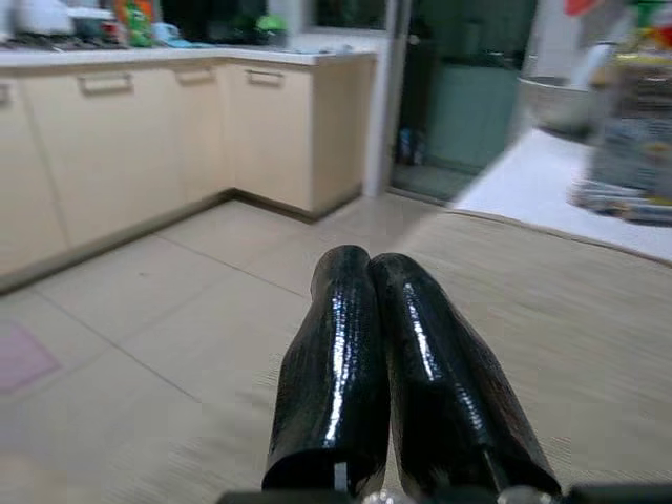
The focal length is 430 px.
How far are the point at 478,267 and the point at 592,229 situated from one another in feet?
0.426

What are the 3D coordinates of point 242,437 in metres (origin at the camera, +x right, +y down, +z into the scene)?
(-0.035, 0.071, 0.155)

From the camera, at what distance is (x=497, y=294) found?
241mm

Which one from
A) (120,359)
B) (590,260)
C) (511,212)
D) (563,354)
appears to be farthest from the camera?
(120,359)

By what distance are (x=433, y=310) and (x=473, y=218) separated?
0.917 ft

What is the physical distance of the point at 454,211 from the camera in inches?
13.70

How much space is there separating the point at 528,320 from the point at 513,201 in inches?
7.14

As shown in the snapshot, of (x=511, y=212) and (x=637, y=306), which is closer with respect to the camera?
(x=637, y=306)

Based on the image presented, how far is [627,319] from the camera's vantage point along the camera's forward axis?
22.4 cm

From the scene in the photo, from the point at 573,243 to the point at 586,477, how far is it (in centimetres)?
19.7

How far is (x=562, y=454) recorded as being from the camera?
15.1cm

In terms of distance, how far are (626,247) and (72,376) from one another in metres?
1.183

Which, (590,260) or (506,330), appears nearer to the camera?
(506,330)

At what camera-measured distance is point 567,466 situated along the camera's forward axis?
0.482 feet

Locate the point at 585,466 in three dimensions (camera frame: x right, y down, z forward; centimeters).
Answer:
(8.8, 7.8, 14.7)

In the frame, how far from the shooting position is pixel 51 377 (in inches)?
40.81

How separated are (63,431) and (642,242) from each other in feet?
3.570

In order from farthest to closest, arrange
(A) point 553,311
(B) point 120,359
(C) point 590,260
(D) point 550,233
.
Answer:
(B) point 120,359 > (D) point 550,233 > (C) point 590,260 > (A) point 553,311

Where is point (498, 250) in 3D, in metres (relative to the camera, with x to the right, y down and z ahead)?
(0.111, 0.003, 0.288)

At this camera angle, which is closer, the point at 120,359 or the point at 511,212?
the point at 511,212

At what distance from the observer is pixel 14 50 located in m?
1.078

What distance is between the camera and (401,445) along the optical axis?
66mm

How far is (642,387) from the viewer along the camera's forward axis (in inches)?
7.11
